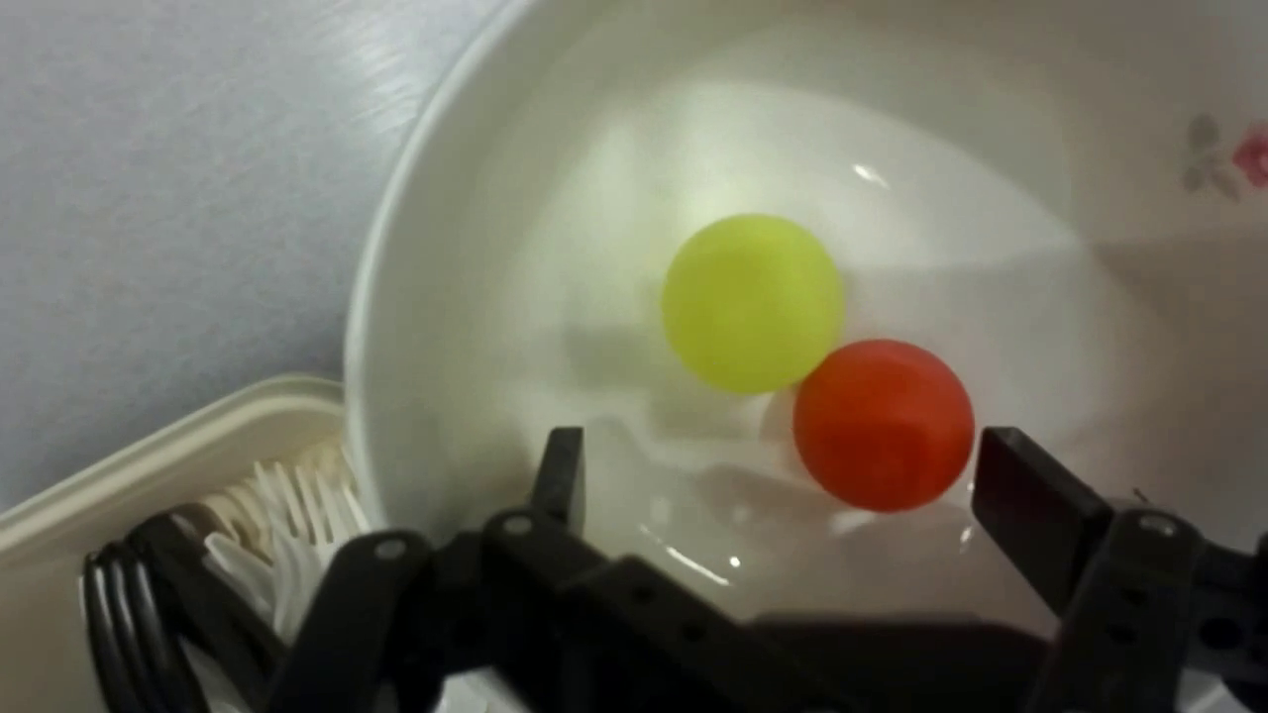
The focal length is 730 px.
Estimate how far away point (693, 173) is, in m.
0.173
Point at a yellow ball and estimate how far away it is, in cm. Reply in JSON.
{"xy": [755, 288], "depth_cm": 16.8}
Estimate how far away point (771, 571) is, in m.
0.195
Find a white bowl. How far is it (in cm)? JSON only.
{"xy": [997, 142], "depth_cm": 16.1}
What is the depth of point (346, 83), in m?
0.178
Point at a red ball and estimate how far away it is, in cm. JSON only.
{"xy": [883, 414], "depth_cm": 16.0}
